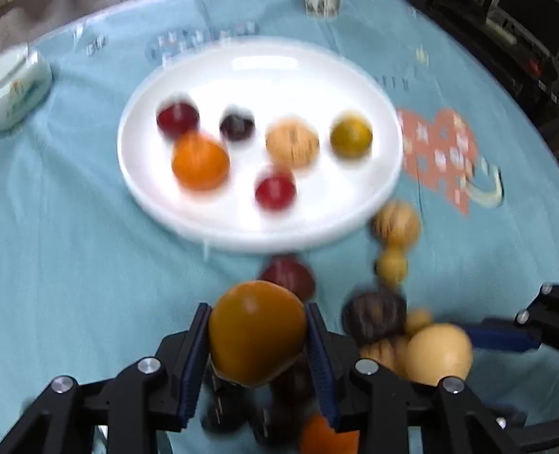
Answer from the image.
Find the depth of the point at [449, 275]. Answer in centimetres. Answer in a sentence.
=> Along the camera's viewing axis, the point at [449, 275] is 22.7 centimetres out.
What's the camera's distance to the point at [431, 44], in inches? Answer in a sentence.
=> From where the picture was taken, the point at [431, 44] is about 14.7 inches away.
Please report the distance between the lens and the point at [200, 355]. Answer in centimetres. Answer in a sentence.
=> In camera coordinates, the point at [200, 355] has a depth of 9.0 centimetres.
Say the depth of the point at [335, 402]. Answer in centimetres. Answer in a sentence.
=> The camera sees the point at [335, 402] at a depth of 6.9 centimetres.
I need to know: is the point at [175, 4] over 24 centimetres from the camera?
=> yes
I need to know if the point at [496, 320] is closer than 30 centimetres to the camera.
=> yes
